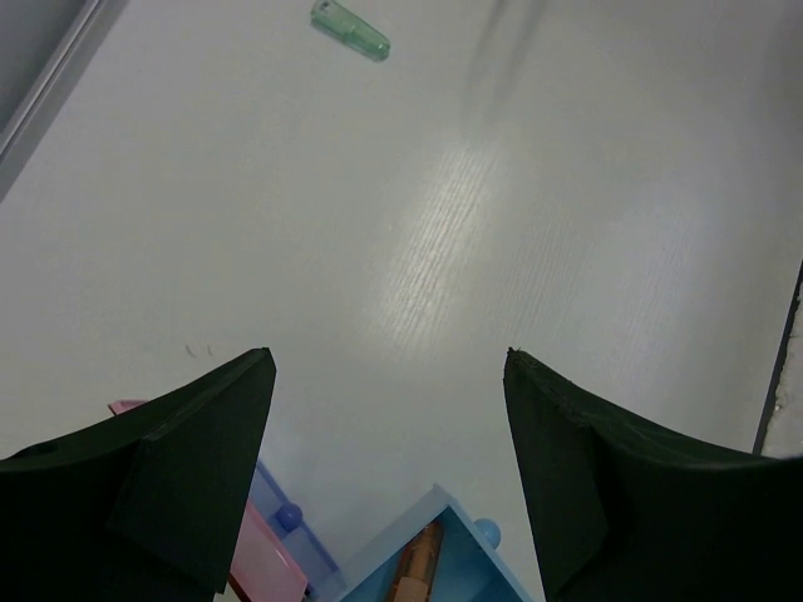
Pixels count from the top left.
(1) From the jaws, how far left or right is the blue knob at (489, 523), in cm?
Solution: Right 5.8 centimeters.
(2) how far forward along the approach axis is the blue knob at (489, 523) relative to the finger tips
(in cm)
Solution: 0.6 centimeters.
